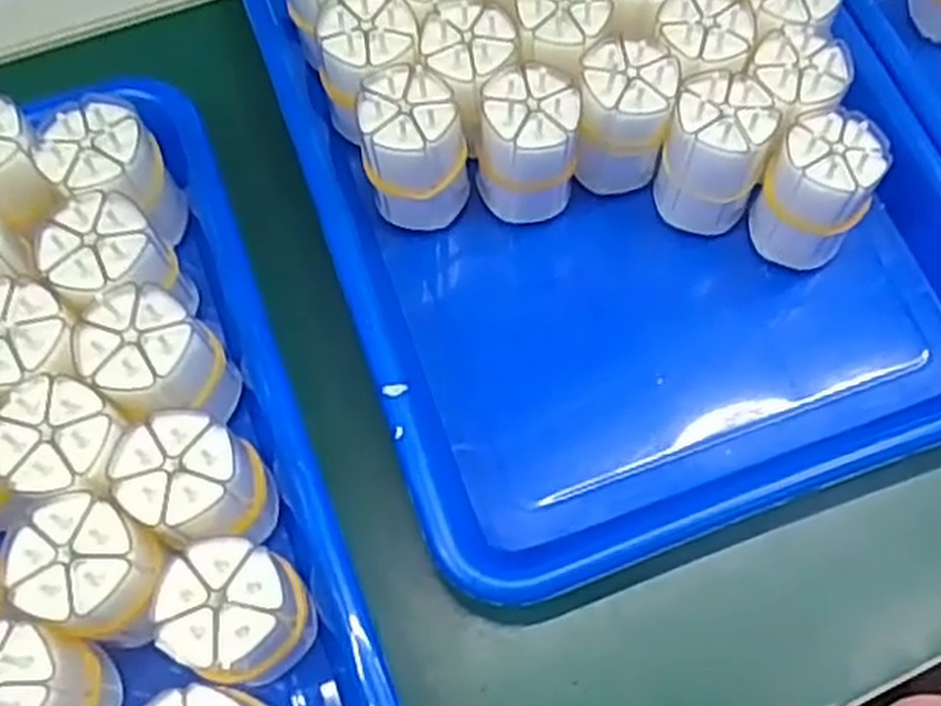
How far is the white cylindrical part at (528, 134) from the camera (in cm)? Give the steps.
Edges: (533, 64), (523, 224)
True size ≈ 6.4 cm
Apparent size = sqrt((533 - 523)^2 + (224 - 64)^2) = 160 px
Focal length ≈ 940 px
Distance from the camera = focal length * true size / apparent size = 940 * 6.4 / 160 = 37.6 cm
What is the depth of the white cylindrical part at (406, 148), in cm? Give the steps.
Edges: (404, 64), (427, 232)
True size ≈ 6.7 cm
Apparent size = sqrt((427 - 404)^2 + (232 - 64)^2) = 170 px
Distance from the camera = focal length * true size / apparent size = 940 * 6.7 / 170 = 37.0 cm
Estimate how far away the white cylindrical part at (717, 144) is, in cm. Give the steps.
Edges: (741, 74), (690, 233)
True size ≈ 6.7 cm
Apparent size = sqrt((741 - 690)^2 + (233 - 74)^2) = 167 px
Distance from the camera = focal length * true size / apparent size = 940 * 6.7 / 167 = 37.7 cm
